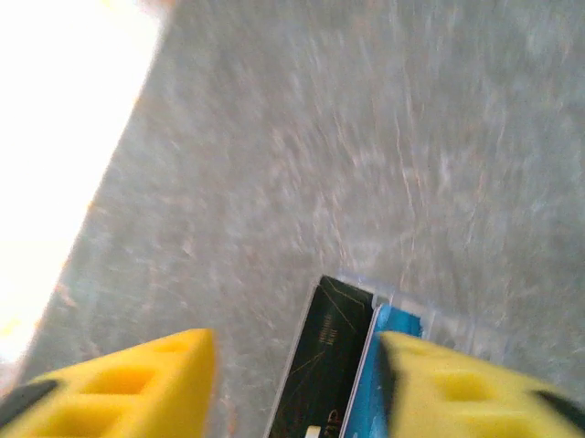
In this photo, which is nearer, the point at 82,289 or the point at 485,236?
the point at 485,236

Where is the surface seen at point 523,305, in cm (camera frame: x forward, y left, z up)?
(24.6, -16.2, -5.9)

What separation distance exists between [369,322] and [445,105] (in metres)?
0.209

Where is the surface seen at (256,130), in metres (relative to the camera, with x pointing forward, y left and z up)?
(0.367, 0.032, 0.091)

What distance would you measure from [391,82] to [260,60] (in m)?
0.148

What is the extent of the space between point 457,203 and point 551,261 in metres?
0.074

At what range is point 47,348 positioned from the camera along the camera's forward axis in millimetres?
376

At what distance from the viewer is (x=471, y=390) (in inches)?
2.83

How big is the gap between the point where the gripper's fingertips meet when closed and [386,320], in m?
0.112

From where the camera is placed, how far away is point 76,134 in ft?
1.300

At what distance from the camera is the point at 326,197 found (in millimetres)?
319

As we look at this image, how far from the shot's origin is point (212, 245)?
34.4 cm

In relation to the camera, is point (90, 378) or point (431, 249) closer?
point (90, 378)

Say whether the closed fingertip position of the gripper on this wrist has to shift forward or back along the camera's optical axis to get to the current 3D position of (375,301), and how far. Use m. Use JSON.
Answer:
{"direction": "forward", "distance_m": 0.097}

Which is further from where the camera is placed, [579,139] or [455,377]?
[579,139]

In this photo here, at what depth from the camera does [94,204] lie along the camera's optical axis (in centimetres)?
41.4

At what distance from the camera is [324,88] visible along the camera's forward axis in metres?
0.354

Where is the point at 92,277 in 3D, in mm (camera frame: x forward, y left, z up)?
(383, 209, -62)

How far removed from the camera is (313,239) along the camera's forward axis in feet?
1.021

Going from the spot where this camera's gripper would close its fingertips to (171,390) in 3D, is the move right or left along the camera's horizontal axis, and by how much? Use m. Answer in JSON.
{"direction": "left", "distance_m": 0.024}

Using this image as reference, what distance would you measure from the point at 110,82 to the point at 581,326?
0.499m

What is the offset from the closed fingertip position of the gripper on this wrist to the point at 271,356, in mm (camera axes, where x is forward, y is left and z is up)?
(200, 15, -77)

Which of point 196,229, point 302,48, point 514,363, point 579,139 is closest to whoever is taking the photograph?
point 514,363

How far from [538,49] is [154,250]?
0.390 m

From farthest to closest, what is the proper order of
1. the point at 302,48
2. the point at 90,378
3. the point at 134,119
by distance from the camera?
the point at 134,119 → the point at 302,48 → the point at 90,378

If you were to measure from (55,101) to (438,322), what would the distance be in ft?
1.372

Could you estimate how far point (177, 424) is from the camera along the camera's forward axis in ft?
0.240
